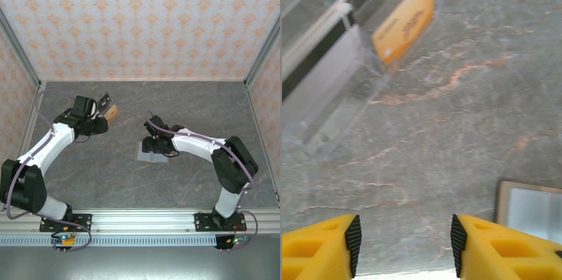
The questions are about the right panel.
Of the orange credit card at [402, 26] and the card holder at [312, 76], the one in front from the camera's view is the card holder.
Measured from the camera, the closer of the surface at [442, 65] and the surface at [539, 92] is the surface at [442, 65].
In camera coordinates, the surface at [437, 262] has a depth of 24cm.
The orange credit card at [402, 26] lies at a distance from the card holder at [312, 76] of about 9cm.
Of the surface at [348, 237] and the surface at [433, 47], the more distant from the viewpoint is the surface at [433, 47].
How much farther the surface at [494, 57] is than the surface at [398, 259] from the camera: 5cm.
